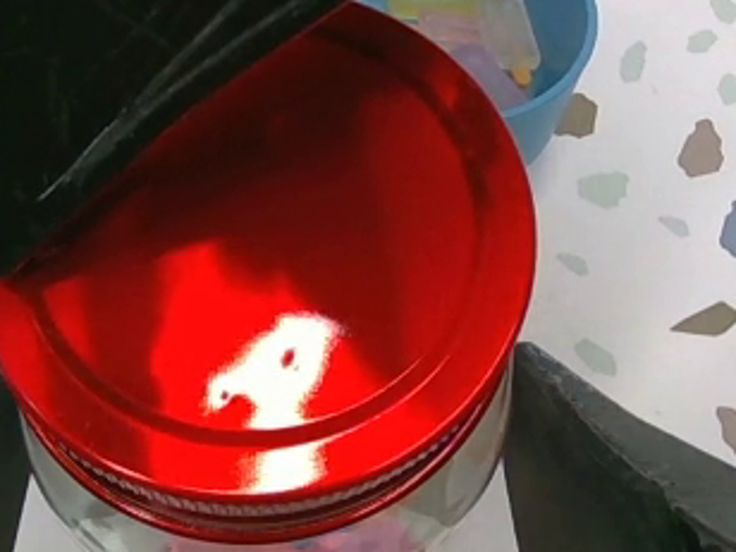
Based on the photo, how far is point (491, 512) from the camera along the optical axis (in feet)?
0.722

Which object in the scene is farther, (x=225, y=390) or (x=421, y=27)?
(x=421, y=27)

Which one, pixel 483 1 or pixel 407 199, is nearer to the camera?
pixel 407 199

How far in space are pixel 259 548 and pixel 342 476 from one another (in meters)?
0.016

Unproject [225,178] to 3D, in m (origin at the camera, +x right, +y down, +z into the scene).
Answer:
(-0.016, -0.011, 0.102)

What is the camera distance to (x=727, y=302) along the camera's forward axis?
9.75 inches

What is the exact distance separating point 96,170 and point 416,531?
56mm

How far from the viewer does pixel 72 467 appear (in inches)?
3.96

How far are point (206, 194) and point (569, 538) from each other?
5.8 centimetres

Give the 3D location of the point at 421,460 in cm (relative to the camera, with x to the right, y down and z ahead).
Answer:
(0.5, 1.9, 9.8)

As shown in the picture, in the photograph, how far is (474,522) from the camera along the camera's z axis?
0.219 meters

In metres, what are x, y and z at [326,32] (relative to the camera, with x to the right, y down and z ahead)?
(-0.005, -0.029, 0.110)

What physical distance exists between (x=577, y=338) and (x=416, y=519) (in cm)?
14.2

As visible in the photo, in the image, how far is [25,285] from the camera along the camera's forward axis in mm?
96

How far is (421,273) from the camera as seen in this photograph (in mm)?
99

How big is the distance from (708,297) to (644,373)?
0.097 ft

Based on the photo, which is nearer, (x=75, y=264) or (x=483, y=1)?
(x=75, y=264)

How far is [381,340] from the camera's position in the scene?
0.314 feet

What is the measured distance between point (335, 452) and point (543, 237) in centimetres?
17.1

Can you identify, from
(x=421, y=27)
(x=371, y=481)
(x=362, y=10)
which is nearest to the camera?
(x=371, y=481)

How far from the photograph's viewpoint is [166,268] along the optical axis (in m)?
0.097

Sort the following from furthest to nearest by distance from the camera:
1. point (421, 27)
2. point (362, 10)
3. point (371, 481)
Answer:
1. point (421, 27)
2. point (362, 10)
3. point (371, 481)

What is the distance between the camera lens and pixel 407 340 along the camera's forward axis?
96 mm
